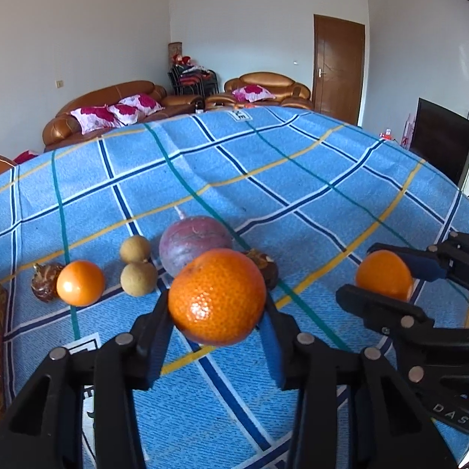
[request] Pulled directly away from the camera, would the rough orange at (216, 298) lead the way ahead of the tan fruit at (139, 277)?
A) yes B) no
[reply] B
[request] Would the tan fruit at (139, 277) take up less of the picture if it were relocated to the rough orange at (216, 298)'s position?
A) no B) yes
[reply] A
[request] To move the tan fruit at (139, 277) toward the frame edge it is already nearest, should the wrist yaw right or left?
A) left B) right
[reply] B
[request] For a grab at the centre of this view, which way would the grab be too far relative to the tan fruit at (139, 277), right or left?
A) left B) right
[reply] B
